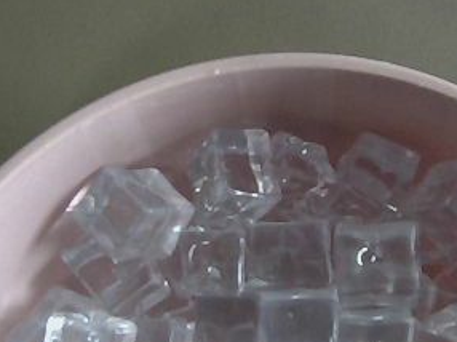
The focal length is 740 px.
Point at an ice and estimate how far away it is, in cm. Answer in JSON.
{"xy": [128, 210], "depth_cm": 20.9}
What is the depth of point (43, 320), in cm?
22.1
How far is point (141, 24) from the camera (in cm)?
27.0
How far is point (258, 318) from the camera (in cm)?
21.4
